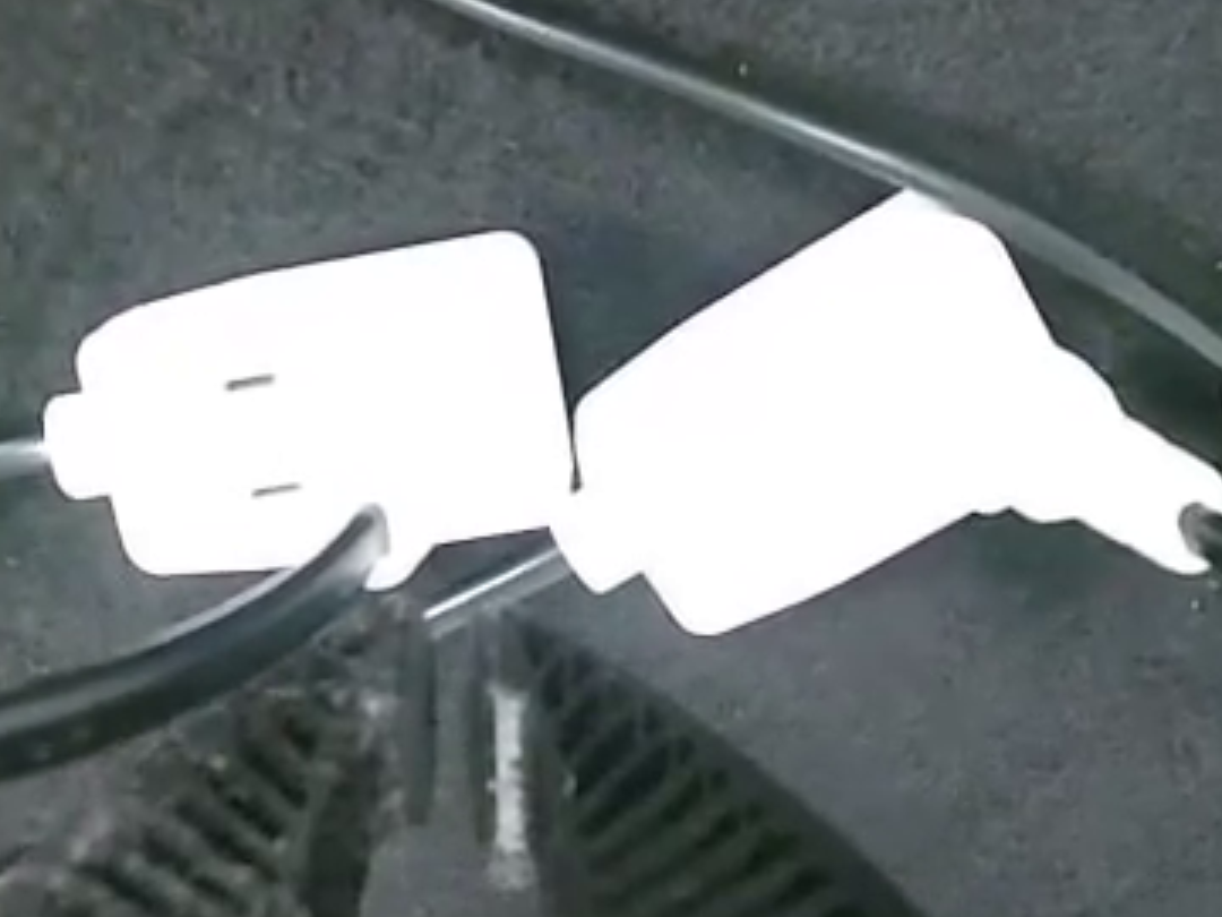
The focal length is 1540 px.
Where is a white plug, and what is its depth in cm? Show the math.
Location: (252, 409)
Opposite edges: (56, 476), (561, 387)
Apparent span = sqrt((561 - 56)^2 + (476 - 387)^2) = 513 px
Physical span ≈ 5.5 cm
Distance from the camera = focal length * physical span / apparent span = 1540 * 5.5 / 513 = 16.5 cm
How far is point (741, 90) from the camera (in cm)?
16.2
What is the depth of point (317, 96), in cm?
16.5
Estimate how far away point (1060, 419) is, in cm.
14.7
